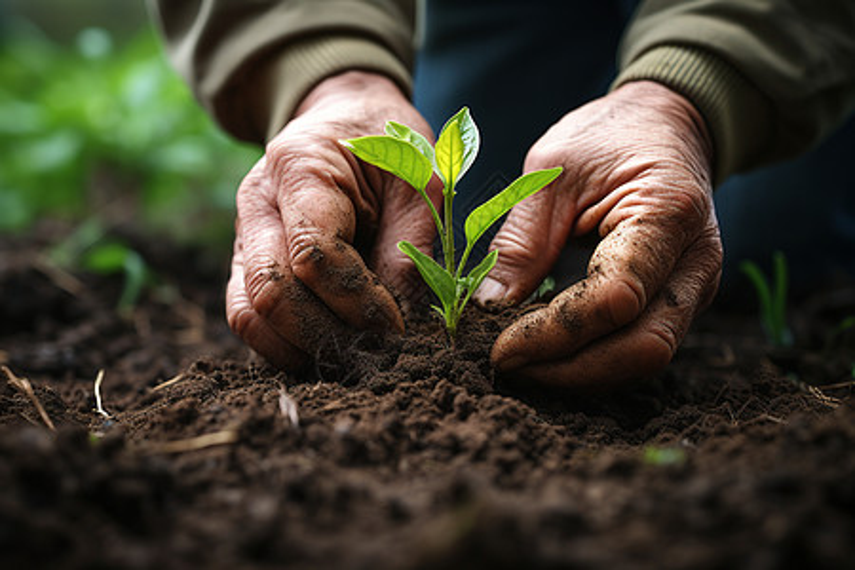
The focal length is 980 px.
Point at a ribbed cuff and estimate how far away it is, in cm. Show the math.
Position in the image: (314, 71)
Endpoints: (253, 101), (388, 50)
Span in pixels = sqrt((388 - 253)**2 + (101 - 50)**2) = 144 px
Real span ~ 6.9 cm
Distance from the camera = focal length * real span / span in pixels = 980 * 6.9 / 144 = 47.0 cm
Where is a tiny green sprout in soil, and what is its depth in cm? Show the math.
Position in the image: (449, 171)
Endpoints: (409, 128), (453, 339)
Span in pixels = sqrt((453 - 409)**2 + (339 - 128)**2) = 216 px
Real span ~ 7.6 cm
Distance from the camera = focal length * real span / span in pixels = 980 * 7.6 / 216 = 34.5 cm
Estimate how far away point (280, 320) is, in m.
0.359
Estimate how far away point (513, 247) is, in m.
0.372
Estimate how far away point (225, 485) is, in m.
0.281
